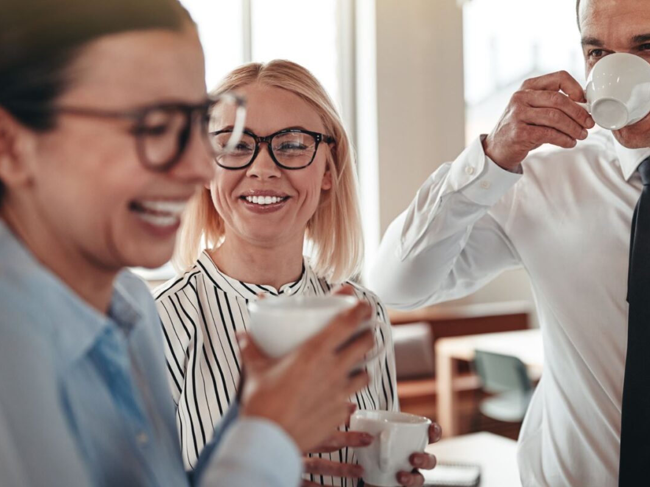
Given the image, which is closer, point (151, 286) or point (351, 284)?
point (351, 284)

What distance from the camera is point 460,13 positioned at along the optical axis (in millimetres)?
6350

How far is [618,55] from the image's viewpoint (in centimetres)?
148

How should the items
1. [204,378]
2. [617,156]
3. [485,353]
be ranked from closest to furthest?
[204,378] < [617,156] < [485,353]

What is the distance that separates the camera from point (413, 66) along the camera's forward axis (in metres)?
6.22

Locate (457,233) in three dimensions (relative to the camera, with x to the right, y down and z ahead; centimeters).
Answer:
(29, -2, 179)

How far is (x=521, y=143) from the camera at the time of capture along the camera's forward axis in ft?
5.22

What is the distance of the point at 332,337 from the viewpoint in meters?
0.81

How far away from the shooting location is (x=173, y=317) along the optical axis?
1522mm

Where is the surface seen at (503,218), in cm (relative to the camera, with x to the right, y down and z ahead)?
(42, -6, 192)

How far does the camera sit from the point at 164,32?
2.77ft

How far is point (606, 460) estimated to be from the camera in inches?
65.7

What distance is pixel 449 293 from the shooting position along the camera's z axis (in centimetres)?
204

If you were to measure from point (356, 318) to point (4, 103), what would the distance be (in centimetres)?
39

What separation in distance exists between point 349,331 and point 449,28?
5843mm

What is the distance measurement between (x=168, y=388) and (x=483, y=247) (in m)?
1.08

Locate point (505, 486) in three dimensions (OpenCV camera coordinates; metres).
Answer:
(0.39, 0.53, 1.77)

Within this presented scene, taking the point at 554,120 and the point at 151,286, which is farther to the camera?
the point at 151,286

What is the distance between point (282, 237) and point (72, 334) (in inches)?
33.7

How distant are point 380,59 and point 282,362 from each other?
549 centimetres

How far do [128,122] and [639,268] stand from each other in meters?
1.18

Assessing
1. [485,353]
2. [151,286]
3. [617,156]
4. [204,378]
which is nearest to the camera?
[204,378]

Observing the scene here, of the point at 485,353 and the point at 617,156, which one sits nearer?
the point at 617,156
